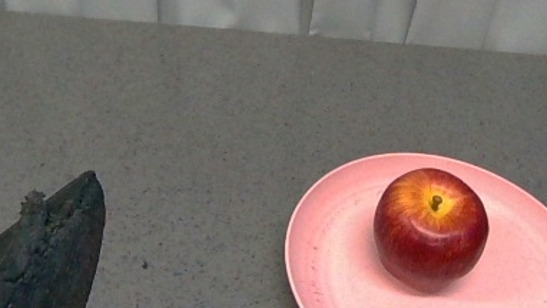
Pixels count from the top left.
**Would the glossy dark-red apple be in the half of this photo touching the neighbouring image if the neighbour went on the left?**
No

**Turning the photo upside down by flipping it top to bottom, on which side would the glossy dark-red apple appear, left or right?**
Right

